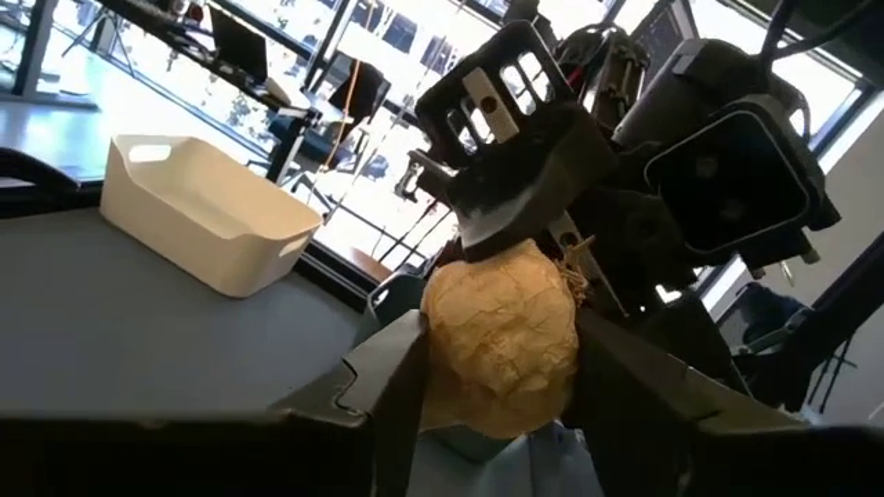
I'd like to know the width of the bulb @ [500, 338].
about 3.1 cm
